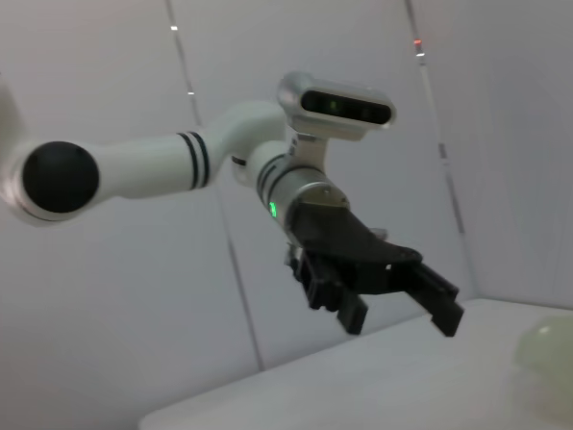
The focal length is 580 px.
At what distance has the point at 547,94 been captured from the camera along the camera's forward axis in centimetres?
76.8

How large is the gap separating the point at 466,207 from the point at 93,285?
626 mm

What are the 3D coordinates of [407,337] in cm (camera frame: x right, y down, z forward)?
(18.8, 19.0, 90.8)

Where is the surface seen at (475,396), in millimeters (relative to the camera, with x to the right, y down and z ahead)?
(199, 191, 615)

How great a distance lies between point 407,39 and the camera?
3.300ft

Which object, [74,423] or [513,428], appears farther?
[74,423]

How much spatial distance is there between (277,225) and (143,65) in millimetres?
324

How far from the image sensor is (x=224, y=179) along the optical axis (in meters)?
0.929

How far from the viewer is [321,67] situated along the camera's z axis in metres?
0.971

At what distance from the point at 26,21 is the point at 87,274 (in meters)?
0.381

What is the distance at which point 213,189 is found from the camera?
0.925 meters

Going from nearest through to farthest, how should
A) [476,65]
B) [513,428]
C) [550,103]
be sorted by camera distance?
[513,428] < [550,103] < [476,65]

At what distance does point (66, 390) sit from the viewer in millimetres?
865

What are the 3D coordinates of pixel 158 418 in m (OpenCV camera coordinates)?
(-0.181, 0.288, 0.827)

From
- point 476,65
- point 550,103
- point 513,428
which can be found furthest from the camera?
point 476,65

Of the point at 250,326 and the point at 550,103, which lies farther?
the point at 250,326

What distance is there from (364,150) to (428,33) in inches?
8.78

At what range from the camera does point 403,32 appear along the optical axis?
1.004 metres

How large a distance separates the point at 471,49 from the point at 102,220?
24.27 inches

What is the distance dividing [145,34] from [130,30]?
23mm

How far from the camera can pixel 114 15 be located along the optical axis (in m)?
0.895

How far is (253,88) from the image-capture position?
0.943 m
